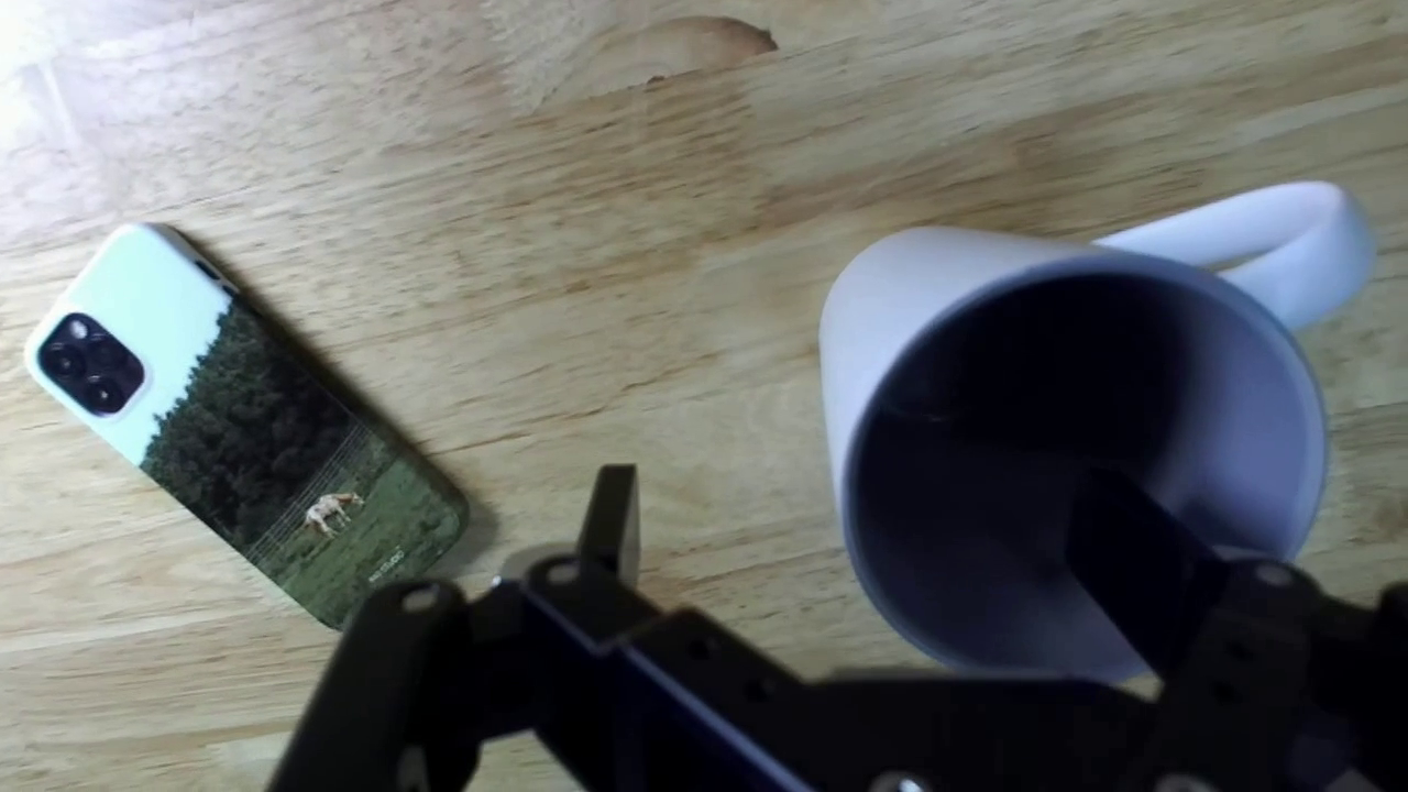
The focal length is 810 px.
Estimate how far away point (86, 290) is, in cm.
26.5
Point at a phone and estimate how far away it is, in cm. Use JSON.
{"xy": [158, 355], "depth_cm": 27.0}
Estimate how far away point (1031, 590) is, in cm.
17.7
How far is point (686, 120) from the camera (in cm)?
24.8
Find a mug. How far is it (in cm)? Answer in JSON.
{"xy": [1038, 359], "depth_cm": 25.4}
